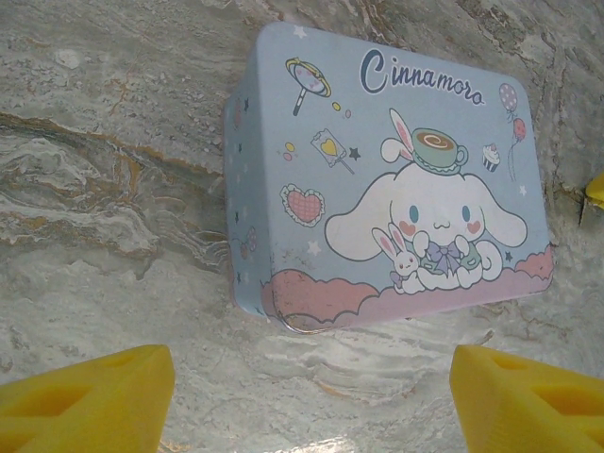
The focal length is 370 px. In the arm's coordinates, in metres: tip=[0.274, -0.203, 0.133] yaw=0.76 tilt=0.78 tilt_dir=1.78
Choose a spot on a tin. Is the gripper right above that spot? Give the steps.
Tin: pixel (387, 179)
Where the gripper would land: (211, 331)
Gap right in the picture ≈ 0.060 m
Gap up in the picture ≈ 0.070 m
Picture right, in the arm's axes = (cos(yaw), sin(yaw)) = (cos(0.76), sin(0.76)) = (0.725, 0.689)
Picture up, in the arm's axes = (-sin(yaw), cos(yaw)) = (-0.689, 0.725)
Move = gap right × picture right + gap up × picture up = 0.060 × (0.725, 0.689) + 0.070 × (-0.689, 0.725) = (-0.005, 0.092) m
Goal = tip + move = (0.274, -0.203) + (-0.005, 0.092) = (0.269, -0.111) m
Distance to move = √((-0.005)² + 0.092²) = 0.092 m
Lined up (within 0.02 m)? 0.092 ≥ 0.02, so no
